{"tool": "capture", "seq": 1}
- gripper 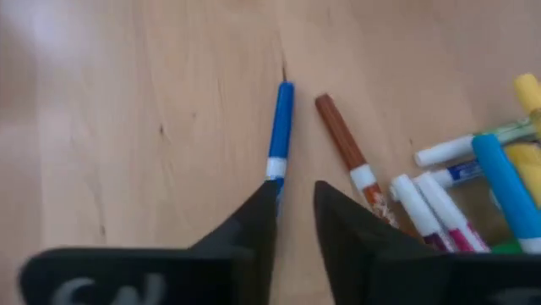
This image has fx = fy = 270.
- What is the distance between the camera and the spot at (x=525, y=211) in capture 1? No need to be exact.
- 0.12 meters
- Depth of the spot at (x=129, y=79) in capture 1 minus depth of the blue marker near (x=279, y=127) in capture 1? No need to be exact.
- 0.04 meters
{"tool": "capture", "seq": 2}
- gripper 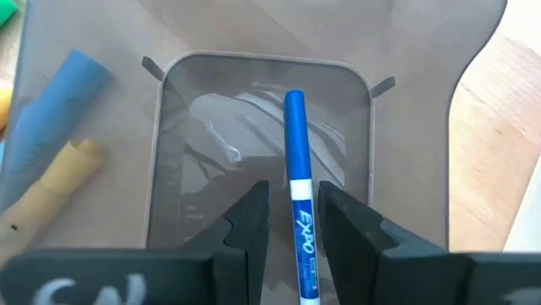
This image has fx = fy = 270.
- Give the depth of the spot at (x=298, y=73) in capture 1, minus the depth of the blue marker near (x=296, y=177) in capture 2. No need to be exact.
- 0.07 meters
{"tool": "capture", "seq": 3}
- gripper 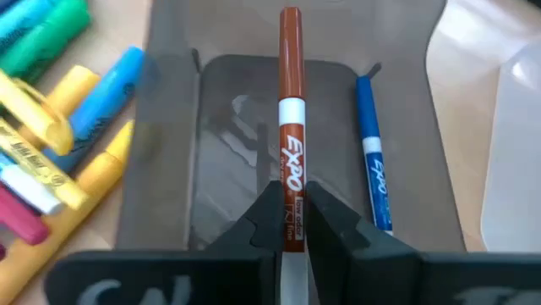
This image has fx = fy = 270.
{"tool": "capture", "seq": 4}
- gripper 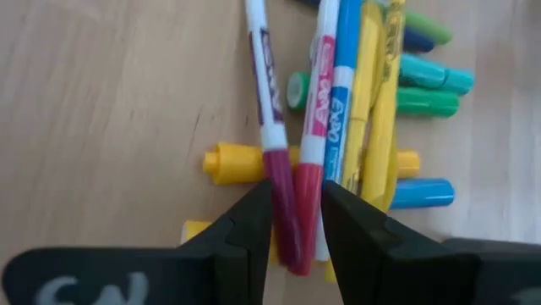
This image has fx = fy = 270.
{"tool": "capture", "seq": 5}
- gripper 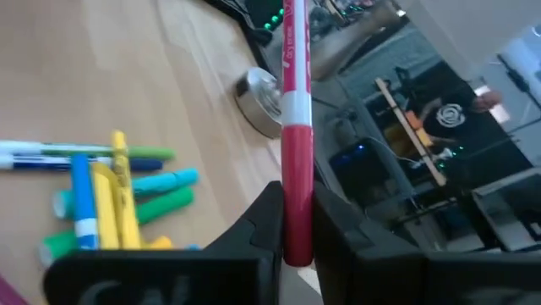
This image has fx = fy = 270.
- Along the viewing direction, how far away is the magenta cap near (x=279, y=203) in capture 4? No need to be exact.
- 0.11 meters
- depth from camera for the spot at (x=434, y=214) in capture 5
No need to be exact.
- 2.99 meters
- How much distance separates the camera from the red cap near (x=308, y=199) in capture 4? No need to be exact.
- 0.12 meters
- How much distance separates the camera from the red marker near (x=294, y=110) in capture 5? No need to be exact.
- 0.10 meters
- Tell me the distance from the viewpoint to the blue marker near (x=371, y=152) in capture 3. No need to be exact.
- 0.18 meters
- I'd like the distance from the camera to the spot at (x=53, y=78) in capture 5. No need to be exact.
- 0.23 meters
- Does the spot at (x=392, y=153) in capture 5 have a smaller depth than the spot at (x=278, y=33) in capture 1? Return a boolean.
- false
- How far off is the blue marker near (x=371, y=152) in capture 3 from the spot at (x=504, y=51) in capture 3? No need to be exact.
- 0.17 meters
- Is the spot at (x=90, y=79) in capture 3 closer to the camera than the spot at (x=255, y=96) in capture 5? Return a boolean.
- true
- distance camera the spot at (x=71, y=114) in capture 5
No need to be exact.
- 0.23 meters
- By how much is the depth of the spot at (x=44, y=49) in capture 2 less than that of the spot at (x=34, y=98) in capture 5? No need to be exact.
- 0.06 meters
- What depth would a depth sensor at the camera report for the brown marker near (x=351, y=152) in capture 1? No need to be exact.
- 0.15 meters
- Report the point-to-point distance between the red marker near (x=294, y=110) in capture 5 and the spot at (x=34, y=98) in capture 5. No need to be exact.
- 0.22 meters
